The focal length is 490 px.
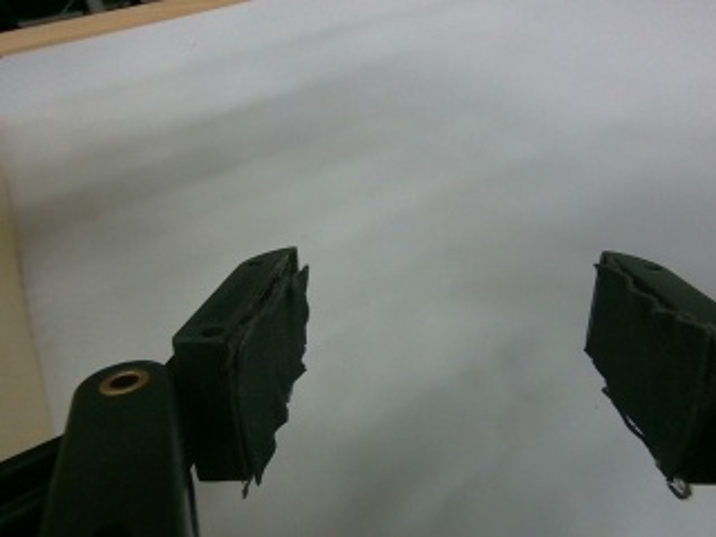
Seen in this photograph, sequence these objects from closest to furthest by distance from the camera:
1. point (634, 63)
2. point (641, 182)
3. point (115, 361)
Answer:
point (115, 361), point (641, 182), point (634, 63)

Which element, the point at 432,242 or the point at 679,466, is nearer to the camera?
the point at 679,466

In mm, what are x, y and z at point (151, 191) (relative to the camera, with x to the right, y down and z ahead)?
(-102, -38, 251)

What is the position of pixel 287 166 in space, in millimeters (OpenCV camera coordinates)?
(-36, -54, 261)

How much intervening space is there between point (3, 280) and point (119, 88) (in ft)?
0.56

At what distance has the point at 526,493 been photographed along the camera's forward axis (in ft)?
0.48

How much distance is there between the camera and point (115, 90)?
317 millimetres

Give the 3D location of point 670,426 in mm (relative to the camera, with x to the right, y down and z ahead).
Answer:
(50, 25, 73)

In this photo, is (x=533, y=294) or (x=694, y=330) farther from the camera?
(x=533, y=294)

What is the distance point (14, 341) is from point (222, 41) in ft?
0.86

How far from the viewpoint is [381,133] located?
0.28 m

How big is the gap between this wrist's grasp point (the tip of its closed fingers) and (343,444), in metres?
0.07

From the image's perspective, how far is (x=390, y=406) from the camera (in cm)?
17.0

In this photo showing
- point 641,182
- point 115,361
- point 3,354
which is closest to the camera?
point 3,354

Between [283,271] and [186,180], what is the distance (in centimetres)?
18.4

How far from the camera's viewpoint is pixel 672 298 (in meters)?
0.07

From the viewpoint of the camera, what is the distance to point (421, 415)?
167mm

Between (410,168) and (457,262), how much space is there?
6.9cm

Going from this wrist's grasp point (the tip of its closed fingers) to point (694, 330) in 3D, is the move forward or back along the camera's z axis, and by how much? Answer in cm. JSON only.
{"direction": "back", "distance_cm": 4.5}

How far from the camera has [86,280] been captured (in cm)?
21.5

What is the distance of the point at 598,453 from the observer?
15.4cm

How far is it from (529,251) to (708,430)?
15.2 centimetres

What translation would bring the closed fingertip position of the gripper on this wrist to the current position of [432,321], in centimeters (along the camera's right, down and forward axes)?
(1.0, 1.3, 8.0)

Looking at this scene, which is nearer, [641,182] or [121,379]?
[121,379]

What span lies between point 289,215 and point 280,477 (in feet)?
0.40

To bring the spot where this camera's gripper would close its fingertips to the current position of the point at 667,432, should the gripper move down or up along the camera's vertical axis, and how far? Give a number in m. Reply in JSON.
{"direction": "down", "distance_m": 0.019}

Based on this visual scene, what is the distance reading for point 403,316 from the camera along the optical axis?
194 mm
